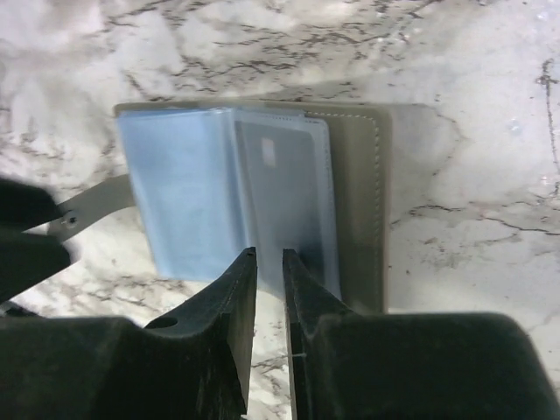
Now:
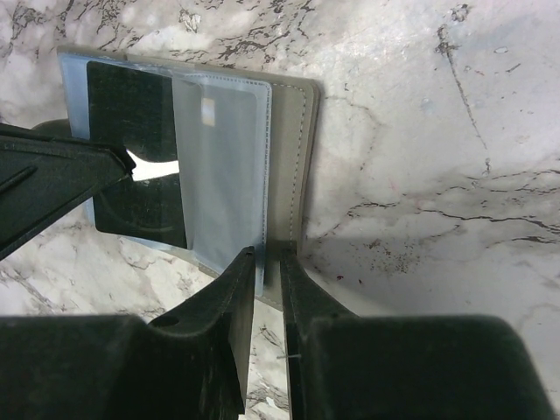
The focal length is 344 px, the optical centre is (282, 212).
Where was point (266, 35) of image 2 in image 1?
[362, 32]
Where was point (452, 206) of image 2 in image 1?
[514, 218]
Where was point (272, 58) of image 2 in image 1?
[364, 56]
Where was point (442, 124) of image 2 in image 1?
[524, 147]
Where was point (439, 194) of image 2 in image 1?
[504, 206]
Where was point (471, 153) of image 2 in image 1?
[544, 175]
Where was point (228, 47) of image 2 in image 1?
[315, 35]
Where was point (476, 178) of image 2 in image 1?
[543, 197]
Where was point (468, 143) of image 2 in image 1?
[544, 167]
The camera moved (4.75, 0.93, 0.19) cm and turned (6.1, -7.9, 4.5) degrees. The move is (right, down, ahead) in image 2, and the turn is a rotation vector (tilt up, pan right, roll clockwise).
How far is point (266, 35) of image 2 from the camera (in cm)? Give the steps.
Match in image 1: (362, 32)
Lens distortion: small
Without the rotation = (362, 32) rotated by (-6.1, 7.9, -4.5) degrees = (395, 63)
Parallax in x = 395 - 266 = 129 px
Pixels from centre = 395 - 282 = 113 px
Depth = (focal length × move right - pixels from centre × move ahead) / parallax = (344 × 4.75 - 113 × 0.19) / 129 = (1634 - 21.47) / 129 = 1612.53 / 129 = 12.5 cm
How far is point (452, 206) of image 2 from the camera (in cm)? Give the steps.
Match in image 1: (514, 218)
Lens distortion: small
Without the rotation = (514, 218) rotated by (-6.1, 7.9, -4.5) degrees = (593, 235)
Parallax in x = 593 - 452 = 141 px
Pixels from centre = 593 - 282 = 311 px
Depth = (focal length × move right - pixels from centre × move ahead) / parallax = (344 × 4.75 - 311 × 0.19) / 141 = (1634 - 59.09) / 141 = 1574.91 / 141 = 11.2 cm
